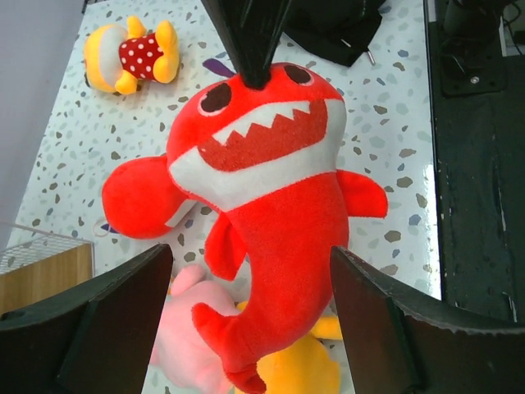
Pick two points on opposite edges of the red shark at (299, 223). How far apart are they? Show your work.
Actual size ≈ 12.1 cm
Edges: (207, 238), (386, 209)
Size in the image = sqrt((386 - 207)^2 + (238 - 209)^2) = 181 px
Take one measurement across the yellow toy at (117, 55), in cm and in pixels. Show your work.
Actual size ≈ 16.3 cm
Edges: (85, 58), (178, 51)
Size in the image = sqrt((178 - 85)^2 + (58 - 51)^2) = 93 px
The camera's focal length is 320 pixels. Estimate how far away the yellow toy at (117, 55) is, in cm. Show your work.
Distance = focal length * actual size / size in the image = 320 * 16.3 / 93 = 56.1 cm
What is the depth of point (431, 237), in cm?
37.2
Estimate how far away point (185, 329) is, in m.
0.334
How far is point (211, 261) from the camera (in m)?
0.189
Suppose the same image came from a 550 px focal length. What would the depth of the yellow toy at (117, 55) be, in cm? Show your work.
Distance = focal length * actual size / size in the image = 550 * 16.3 / 93 = 96.4 cm
